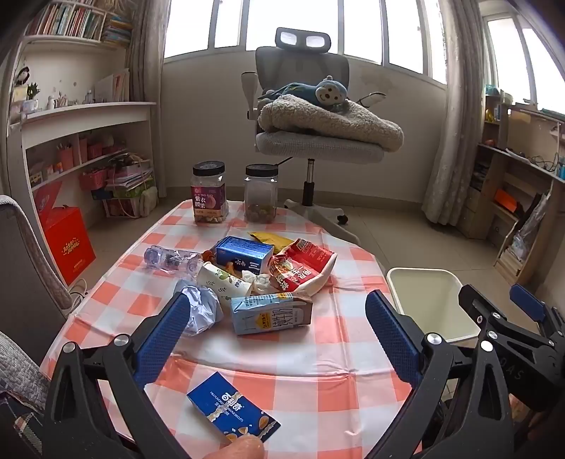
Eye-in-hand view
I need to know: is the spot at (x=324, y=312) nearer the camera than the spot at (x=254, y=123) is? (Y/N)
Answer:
Y.
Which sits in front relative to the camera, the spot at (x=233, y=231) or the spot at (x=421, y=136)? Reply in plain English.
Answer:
It's the spot at (x=233, y=231).
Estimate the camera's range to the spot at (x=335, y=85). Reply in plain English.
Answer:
Roughly 24.7in from the viewpoint.
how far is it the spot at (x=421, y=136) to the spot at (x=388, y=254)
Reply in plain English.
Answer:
That's roughly 39.5in.
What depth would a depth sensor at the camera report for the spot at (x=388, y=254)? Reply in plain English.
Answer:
Depth: 38.9in.
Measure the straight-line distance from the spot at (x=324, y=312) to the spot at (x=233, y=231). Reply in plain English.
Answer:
13.1in or so.
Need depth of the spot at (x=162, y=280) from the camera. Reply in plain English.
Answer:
I'd estimate 15.6in.
